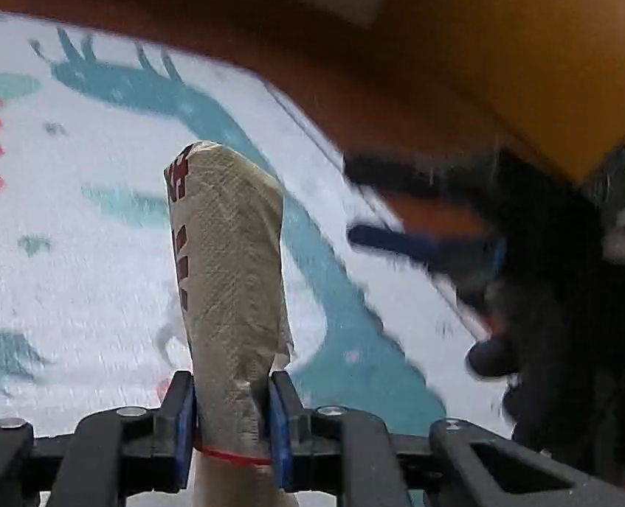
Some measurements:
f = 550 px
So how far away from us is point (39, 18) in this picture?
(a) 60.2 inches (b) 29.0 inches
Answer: b
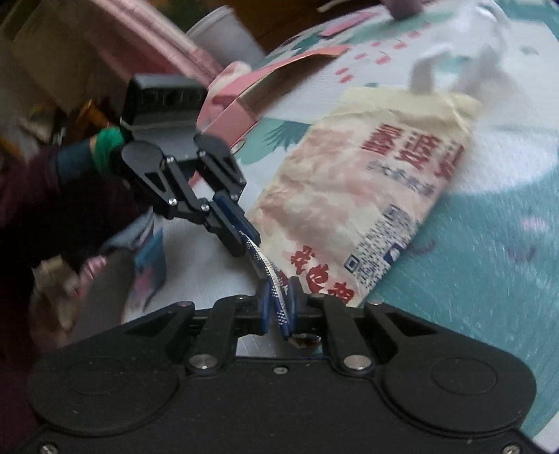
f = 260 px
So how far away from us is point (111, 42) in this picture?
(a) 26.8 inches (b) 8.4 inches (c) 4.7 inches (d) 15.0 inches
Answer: a
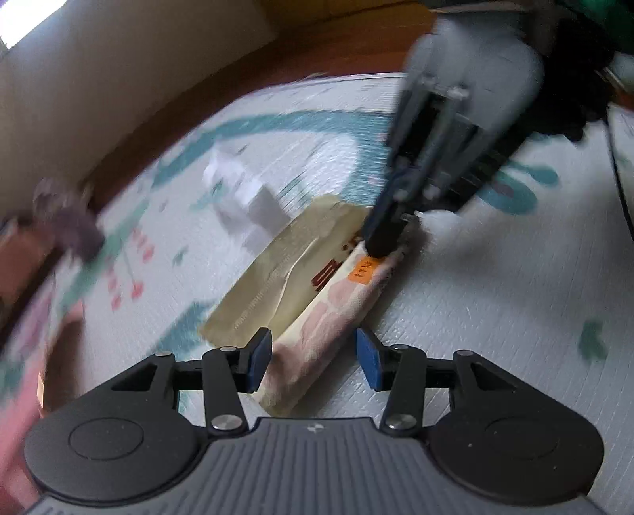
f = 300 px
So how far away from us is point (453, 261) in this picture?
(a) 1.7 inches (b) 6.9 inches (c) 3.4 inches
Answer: b
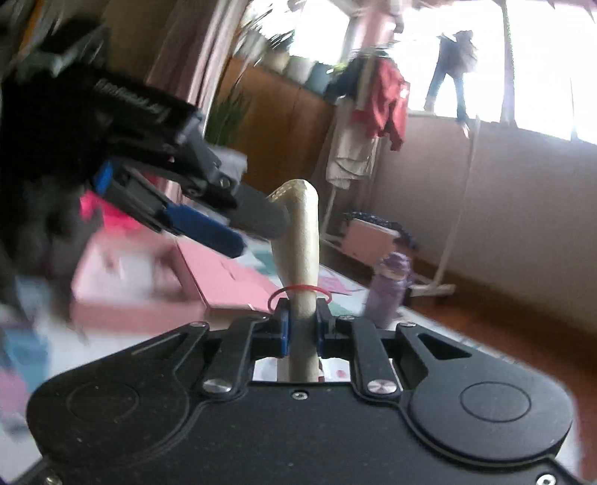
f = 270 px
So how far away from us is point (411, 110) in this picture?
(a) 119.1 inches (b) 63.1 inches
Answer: b
